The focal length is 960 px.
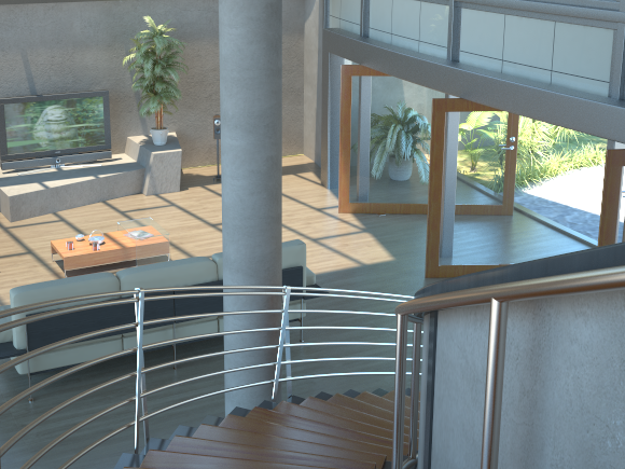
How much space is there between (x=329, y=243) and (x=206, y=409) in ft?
13.8

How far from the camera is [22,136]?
13.1m

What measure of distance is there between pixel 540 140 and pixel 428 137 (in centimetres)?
245

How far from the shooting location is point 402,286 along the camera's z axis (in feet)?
33.7

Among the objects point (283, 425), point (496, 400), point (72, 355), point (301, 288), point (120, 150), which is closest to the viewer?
point (496, 400)

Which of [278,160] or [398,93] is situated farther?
[398,93]

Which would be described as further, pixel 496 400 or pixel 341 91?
pixel 341 91

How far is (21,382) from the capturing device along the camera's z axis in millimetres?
8074

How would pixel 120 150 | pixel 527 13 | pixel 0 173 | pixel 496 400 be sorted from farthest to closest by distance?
1. pixel 120 150
2. pixel 0 173
3. pixel 527 13
4. pixel 496 400

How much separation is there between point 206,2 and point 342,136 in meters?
3.51

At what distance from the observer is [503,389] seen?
7.93ft

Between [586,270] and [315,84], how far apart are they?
13.3m

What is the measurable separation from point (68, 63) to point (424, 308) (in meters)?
11.7

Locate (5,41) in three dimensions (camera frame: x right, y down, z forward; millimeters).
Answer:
(-4255, -2673, 12984)

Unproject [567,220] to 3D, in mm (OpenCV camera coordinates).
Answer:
(2746, -157, 10424)

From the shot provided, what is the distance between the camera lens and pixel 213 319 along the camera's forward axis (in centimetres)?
850

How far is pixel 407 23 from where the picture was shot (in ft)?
37.1

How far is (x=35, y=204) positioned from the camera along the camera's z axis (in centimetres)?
1236

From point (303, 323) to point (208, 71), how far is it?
643 centimetres

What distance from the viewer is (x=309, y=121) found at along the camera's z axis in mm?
15368

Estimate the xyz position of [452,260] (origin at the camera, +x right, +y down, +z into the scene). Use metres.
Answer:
(1.51, 0.27, 10.47)

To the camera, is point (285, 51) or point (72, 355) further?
point (285, 51)

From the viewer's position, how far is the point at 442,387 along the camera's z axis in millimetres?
3035
